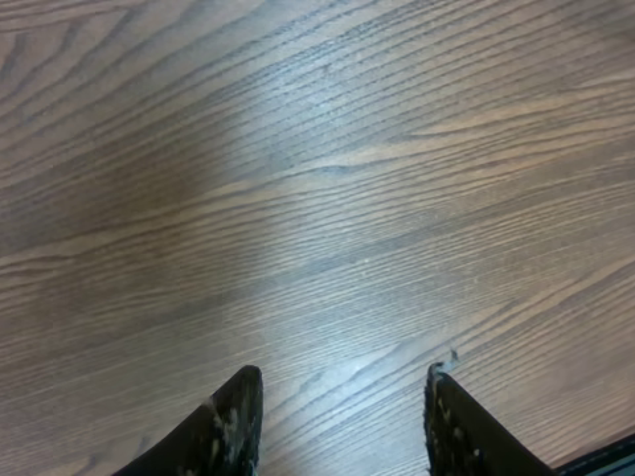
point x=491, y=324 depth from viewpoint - 36.6cm.
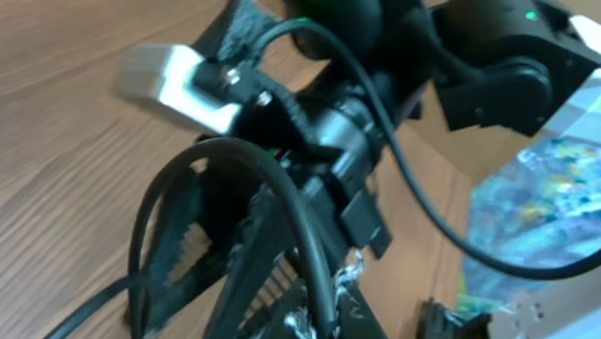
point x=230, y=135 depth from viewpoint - 20.7cm.
